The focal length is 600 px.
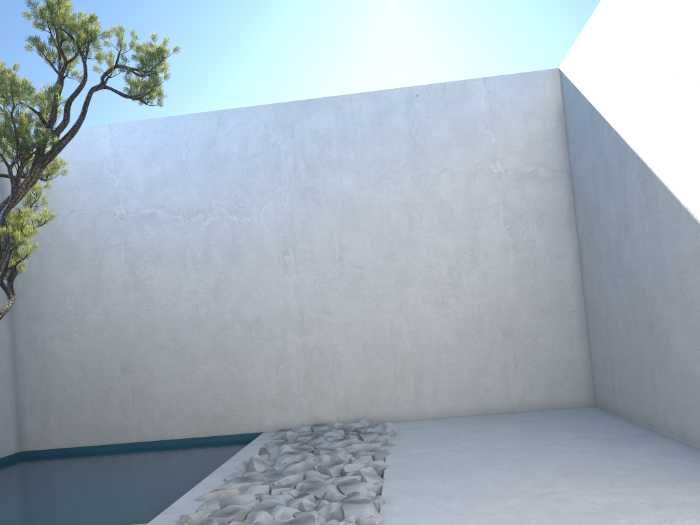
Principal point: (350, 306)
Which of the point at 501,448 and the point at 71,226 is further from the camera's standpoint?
the point at 71,226

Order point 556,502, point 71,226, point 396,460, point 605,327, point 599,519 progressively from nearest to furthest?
point 599,519
point 556,502
point 396,460
point 605,327
point 71,226

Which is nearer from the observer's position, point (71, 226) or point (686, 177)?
point (686, 177)

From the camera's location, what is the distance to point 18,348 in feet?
17.2

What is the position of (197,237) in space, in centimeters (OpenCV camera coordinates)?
(-130, -59, 515)

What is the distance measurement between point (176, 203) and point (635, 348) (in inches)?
147

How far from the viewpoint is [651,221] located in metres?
3.47

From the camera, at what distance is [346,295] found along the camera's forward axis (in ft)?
16.5

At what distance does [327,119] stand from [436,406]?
255 cm

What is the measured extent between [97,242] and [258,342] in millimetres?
1658

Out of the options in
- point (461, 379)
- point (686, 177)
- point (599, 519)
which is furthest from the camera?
point (461, 379)

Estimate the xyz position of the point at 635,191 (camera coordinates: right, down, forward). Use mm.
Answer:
(1726, -697, 3656)

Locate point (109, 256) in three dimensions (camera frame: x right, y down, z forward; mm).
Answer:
(-2070, -434, 5208)

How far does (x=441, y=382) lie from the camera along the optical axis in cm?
494

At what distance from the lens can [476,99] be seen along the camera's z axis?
196 inches

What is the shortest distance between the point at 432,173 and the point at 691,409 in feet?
8.79

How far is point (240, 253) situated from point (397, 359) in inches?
62.4

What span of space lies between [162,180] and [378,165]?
186 centimetres

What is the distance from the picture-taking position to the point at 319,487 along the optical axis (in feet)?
9.82

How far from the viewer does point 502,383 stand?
4.90 m

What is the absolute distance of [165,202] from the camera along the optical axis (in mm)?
5179

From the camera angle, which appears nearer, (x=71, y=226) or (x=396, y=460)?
(x=396, y=460)

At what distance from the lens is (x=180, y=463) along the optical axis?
4.31m
